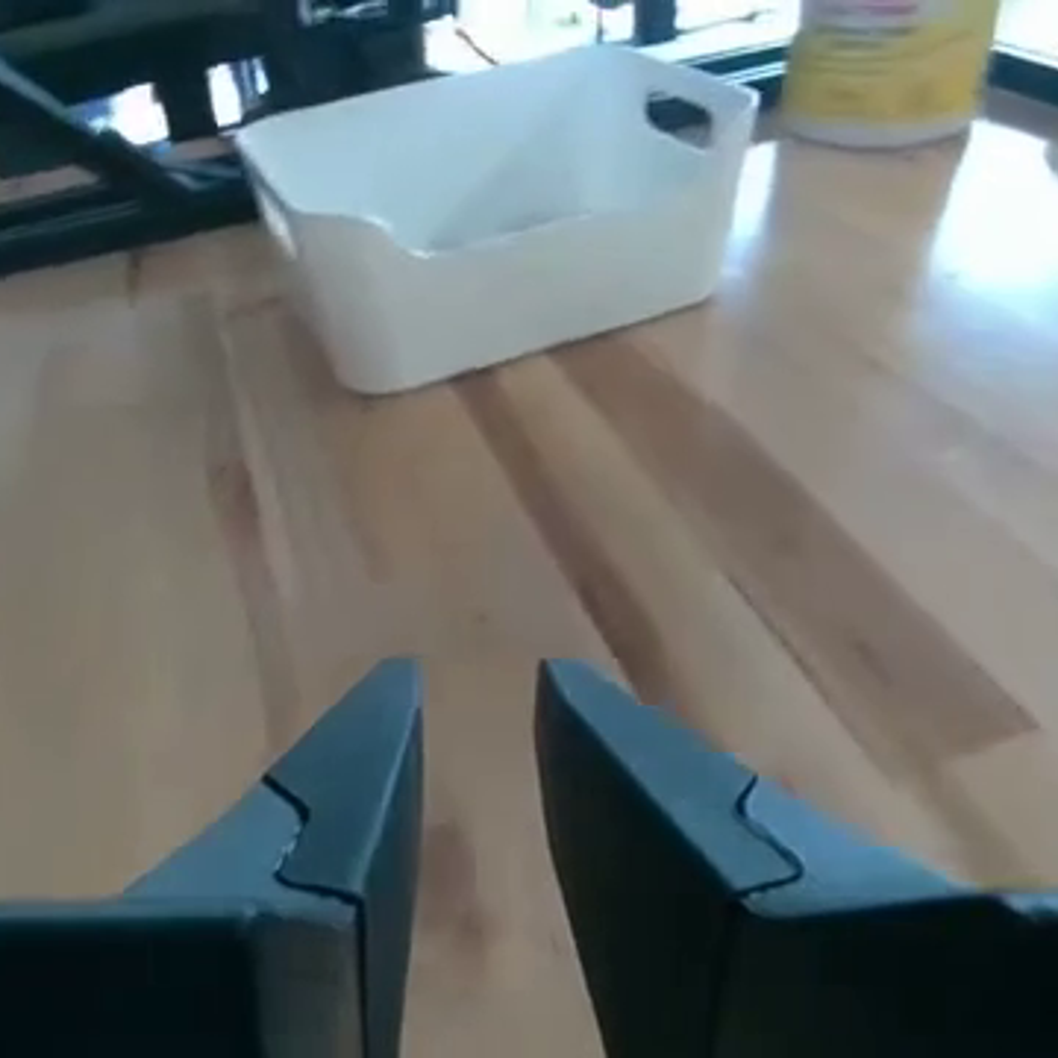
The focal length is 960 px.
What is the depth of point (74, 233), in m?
0.55
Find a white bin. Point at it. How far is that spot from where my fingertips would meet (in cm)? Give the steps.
Where the fingertips would meet: at (494, 697), depth ~ 10.9 cm
White bin: at (404, 195), depth ~ 48.4 cm
Ahead = object depth - fingertip depth = 48.4 - 10.9 = 37.5 cm
Right of the fingertips ~ -0.9 cm
Down from the fingertips ~ -19.1 cm
Total distance = sqrt(ahead**2 + right**2 + down**2) = sqrt(37.5**2 + (-0.9)**2 + (-19.1)**2) = 42.1 cm
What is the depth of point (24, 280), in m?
0.54
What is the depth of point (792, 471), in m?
0.32
